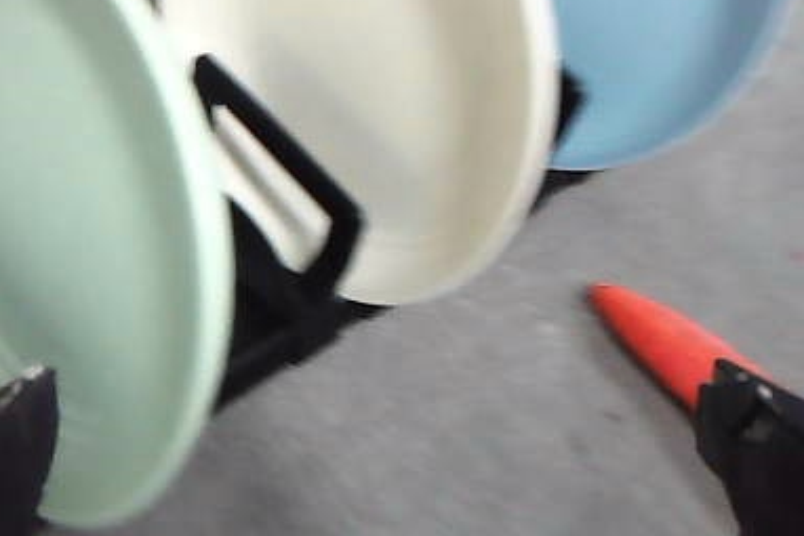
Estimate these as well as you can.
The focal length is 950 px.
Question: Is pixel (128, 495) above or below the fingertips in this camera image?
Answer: Below.

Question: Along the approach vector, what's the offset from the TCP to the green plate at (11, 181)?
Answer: Approximately 20.3 centimeters.

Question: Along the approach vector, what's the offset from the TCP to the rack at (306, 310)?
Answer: Approximately 24.2 centimeters.

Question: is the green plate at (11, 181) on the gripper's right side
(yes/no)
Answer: No.

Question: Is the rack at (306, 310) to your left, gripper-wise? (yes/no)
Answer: Yes.

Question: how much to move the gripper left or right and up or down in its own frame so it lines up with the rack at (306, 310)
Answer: Left by 3.2 centimeters and down by 10.9 centimeters.

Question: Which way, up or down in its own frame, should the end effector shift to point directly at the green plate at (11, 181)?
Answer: Down.

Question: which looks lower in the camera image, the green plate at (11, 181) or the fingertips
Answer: The fingertips.

